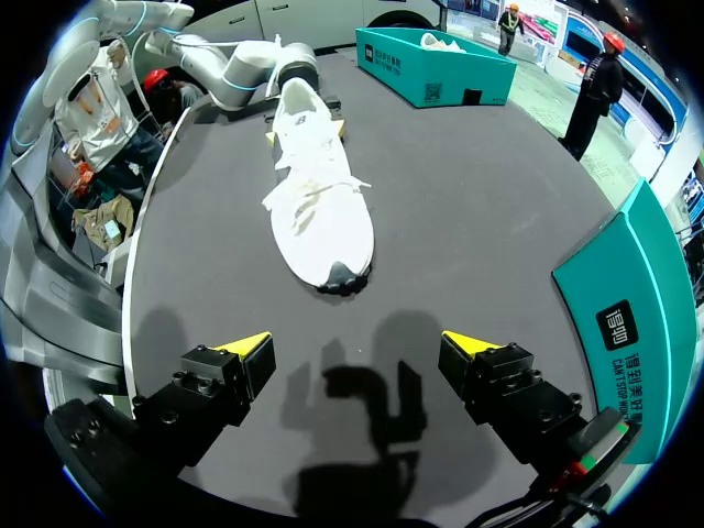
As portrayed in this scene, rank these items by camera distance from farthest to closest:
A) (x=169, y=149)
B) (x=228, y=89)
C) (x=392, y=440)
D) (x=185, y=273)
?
(x=169, y=149), (x=228, y=89), (x=185, y=273), (x=392, y=440)

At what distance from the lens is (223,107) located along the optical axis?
0.401 m

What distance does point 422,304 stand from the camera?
0.750 feet

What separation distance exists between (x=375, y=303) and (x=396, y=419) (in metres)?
0.121

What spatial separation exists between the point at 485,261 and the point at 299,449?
0.948 ft

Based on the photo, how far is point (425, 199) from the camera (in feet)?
0.956

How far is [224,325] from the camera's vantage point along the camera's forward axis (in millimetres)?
228

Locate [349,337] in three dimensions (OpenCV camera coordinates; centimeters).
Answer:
(-0.8, 8.2, 21.8)

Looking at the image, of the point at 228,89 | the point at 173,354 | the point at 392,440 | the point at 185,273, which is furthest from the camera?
the point at 228,89

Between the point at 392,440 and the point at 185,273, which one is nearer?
the point at 392,440

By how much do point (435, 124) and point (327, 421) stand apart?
48.5 cm

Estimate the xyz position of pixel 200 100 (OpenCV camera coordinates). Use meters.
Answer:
(-0.627, -0.613, 0.626)

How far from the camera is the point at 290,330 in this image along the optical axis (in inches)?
8.80

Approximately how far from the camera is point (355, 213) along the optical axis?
0.211m

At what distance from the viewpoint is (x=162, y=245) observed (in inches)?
11.46

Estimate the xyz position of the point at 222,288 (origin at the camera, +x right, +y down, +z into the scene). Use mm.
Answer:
(-164, 43, 250)

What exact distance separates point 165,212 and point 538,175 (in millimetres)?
695

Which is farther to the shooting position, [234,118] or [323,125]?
[234,118]

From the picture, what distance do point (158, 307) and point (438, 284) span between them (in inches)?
14.82

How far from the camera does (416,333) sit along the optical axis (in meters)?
0.215

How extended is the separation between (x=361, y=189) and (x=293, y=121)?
0.127m

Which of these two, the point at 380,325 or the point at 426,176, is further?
the point at 426,176

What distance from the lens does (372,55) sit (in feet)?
1.502
